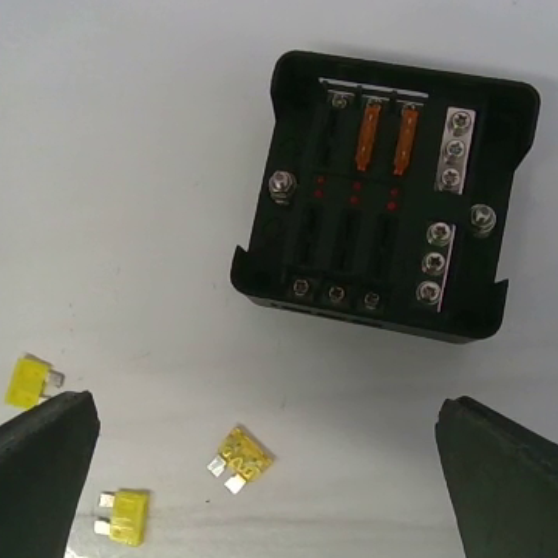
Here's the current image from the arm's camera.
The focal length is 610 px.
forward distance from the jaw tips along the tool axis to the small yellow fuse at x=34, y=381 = 57mm
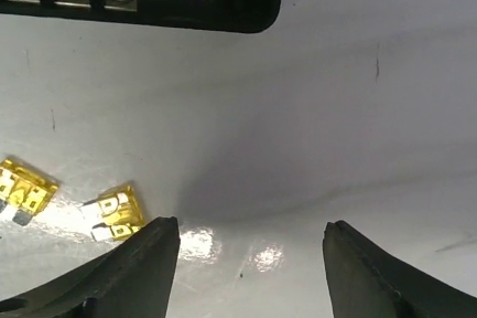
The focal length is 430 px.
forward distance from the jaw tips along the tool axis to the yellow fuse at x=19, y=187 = 8mm
